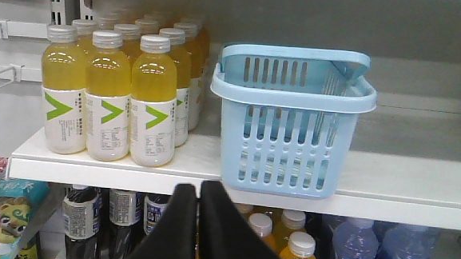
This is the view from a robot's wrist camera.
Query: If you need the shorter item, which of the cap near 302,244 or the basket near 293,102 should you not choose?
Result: the basket
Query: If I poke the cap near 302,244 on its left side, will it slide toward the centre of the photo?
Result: no
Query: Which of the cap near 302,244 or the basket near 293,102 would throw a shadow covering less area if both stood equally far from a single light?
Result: the cap
